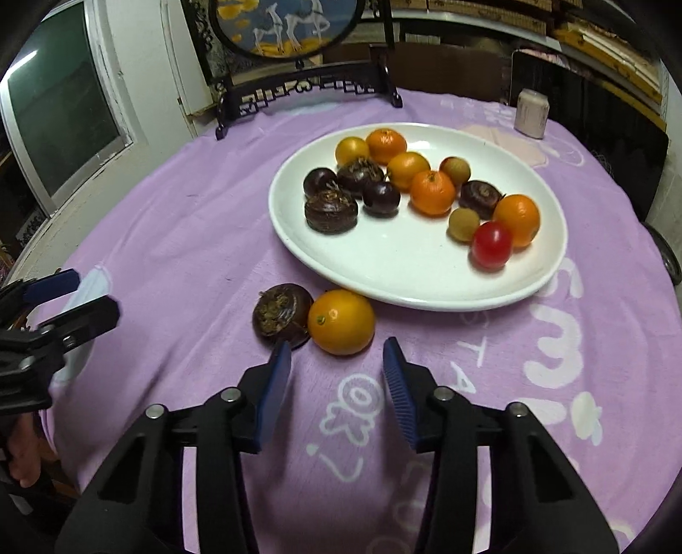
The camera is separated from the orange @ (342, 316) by 0.128 metres.
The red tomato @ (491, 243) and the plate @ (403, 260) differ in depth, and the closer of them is the red tomato.
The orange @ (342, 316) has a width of 0.035 metres.
